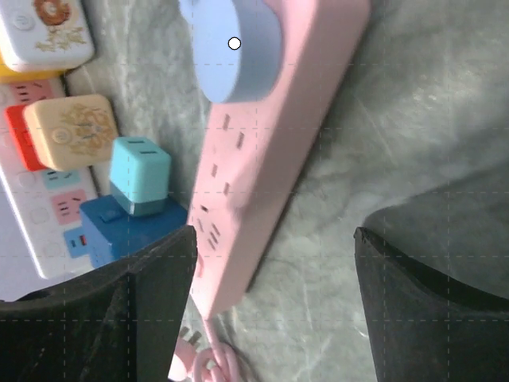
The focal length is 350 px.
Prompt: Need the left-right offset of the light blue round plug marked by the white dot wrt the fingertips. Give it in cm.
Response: 1.0 centimeters to the left.

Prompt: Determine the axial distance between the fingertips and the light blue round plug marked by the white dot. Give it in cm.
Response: Approx. 1.6 centimeters.

